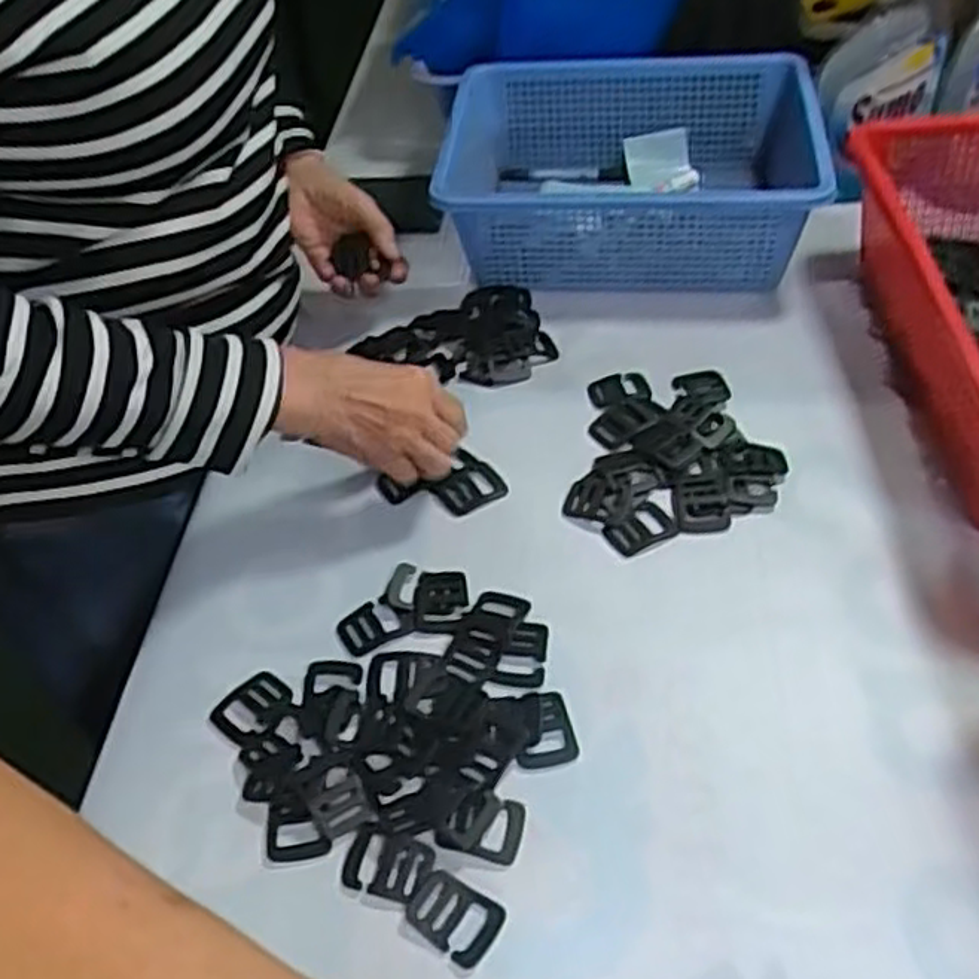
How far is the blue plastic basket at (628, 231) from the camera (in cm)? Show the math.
Endpoints: (430, 180), (835, 180)
Actual size ≈ 34.8 cm
Size in pixels = 835 - 430 = 405 px
Focal length ≈ 970 px
Depth = focal length · actual size / size in pixels = 970 · 34.8 / 405 = 83.3 cm
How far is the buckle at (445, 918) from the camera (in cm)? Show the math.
Endpoints: (414, 888), (491, 946)
Actual size ≈ 4.6 cm
Size in pixels = √((491 - 414)² + (946 - 888)²) = 96 px
Depth = focal length · actual size / size in pixels = 970 · 4.6 / 96 = 46.5 cm
